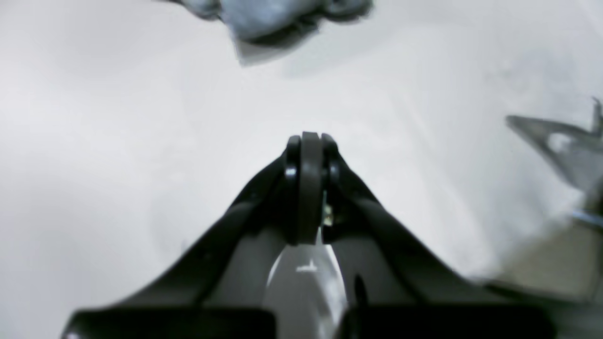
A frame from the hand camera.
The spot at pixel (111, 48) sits 27.4 centimeters from the camera.
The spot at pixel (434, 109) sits 27.0 centimeters from the camera.
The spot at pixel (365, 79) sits 27.3 centimeters from the camera.
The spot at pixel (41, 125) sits 24.8 centimeters from the camera.
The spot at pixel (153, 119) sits 25.7 centimeters from the camera.
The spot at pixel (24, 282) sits 21.6 centimeters from the camera.
